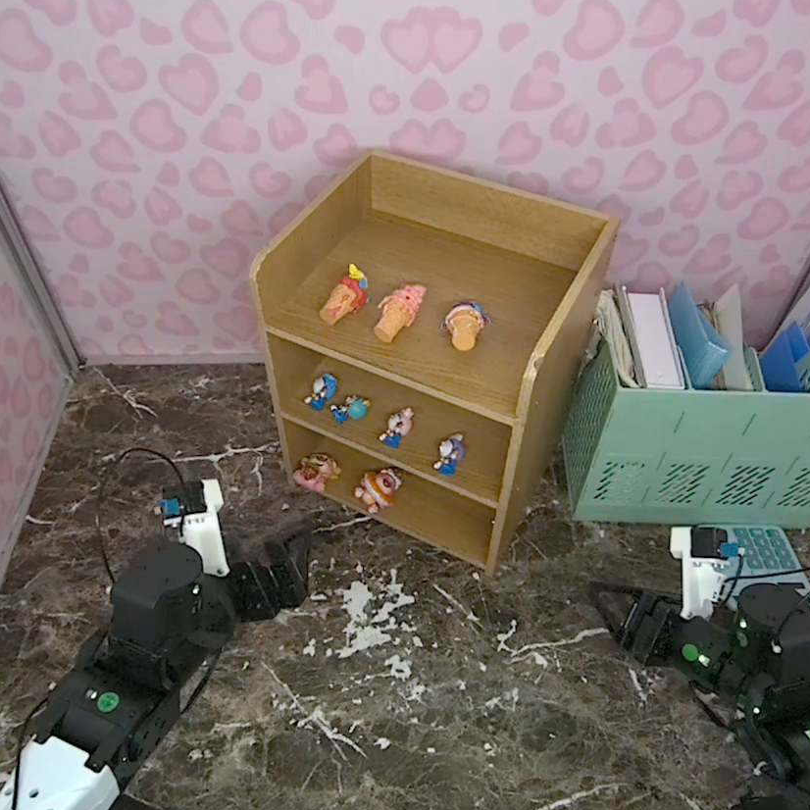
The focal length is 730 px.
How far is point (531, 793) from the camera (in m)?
0.81
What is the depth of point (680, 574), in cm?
72.7
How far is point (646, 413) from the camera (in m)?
0.84
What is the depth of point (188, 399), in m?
1.19
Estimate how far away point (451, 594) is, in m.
0.96
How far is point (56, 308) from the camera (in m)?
1.18
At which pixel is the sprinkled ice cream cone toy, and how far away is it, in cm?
(352, 291), 81.3 cm
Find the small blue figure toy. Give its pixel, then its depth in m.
(326, 385), 0.932 m
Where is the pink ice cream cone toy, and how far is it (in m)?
(400, 309), 0.790 m
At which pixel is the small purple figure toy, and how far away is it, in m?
(451, 448), 0.866 m
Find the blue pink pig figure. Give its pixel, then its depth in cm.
(400, 422), 89.2 cm
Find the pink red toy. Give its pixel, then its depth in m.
(378, 489), 0.999 m
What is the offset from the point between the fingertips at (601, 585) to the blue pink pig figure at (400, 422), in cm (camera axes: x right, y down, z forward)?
-22.0, -18.0, 8.3
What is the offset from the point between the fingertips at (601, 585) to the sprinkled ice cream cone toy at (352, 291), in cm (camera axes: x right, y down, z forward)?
-27.5, -32.5, 0.4
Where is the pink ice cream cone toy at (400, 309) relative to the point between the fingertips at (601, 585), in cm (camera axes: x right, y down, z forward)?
-22.2, -30.2, -1.9
